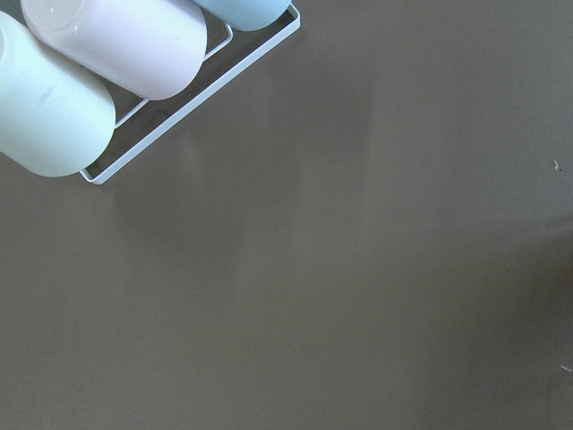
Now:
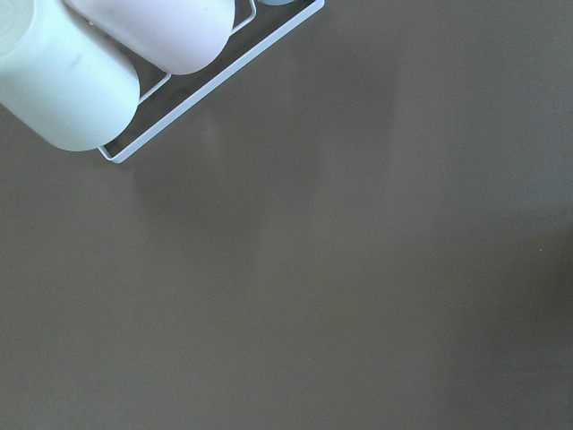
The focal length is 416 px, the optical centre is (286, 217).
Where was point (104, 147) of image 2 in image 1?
[85, 169]
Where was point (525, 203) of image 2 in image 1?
[499, 218]
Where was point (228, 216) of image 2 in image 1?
[208, 235]
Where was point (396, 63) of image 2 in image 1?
[370, 82]
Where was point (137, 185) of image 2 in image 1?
[118, 206]
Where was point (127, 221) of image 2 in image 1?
[108, 242]
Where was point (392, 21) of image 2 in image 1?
[366, 41]
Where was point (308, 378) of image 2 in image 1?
[289, 394]
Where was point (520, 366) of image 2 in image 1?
[497, 379]
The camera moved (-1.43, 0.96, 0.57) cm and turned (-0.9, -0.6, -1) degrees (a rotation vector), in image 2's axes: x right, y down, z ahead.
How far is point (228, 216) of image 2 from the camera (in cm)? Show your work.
In image 1: (208, 235)
Lens distortion: small
Corrected for the turn = (208, 235) rotated by (0.9, 0.6, 1) degrees = (212, 227)
Shift in x = 212 - 228 = -16 px
Pixels from centre = 212 - 286 = -74 px
Depth = (focal length · move right - pixels from centre · move ahead) / shift = (416 · (-1.43) - (-74) · 0.57) / (-16) = (-594.88 - (-42.18)) / (-16) = -552.7 / (-16) = 34.5 cm
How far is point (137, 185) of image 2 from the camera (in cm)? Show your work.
In image 1: (118, 206)
Lens distortion: small
Corrected for the turn = (118, 206) rotated by (0.9, 0.6, 1) degrees = (123, 197)
Shift in x = 123 - 137 = -14 px
Pixels from centre = 123 - 286 = -163 px
Depth = (focal length · move right - pixels from centre · move ahead) / shift = (416 · (-1.43) - (-163) · 0.57) / (-14) = (-594.88 - (-92.91)) / (-14) = -501.97 / (-14) = 35.9 cm
